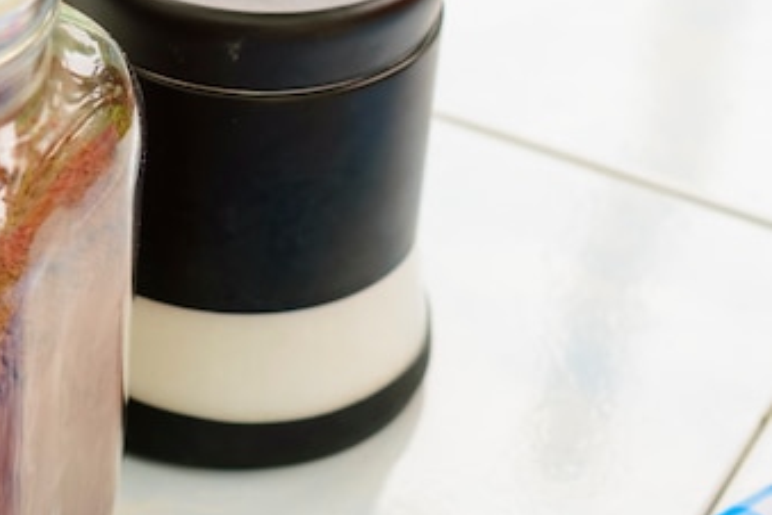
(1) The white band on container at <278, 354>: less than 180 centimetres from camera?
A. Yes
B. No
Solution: A.
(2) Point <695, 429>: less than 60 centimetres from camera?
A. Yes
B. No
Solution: B.
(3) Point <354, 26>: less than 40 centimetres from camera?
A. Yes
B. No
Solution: B.
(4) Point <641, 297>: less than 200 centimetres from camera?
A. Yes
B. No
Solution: A.
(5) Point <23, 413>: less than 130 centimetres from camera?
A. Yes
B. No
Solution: A.
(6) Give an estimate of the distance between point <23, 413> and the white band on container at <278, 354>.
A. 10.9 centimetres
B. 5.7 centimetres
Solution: A.
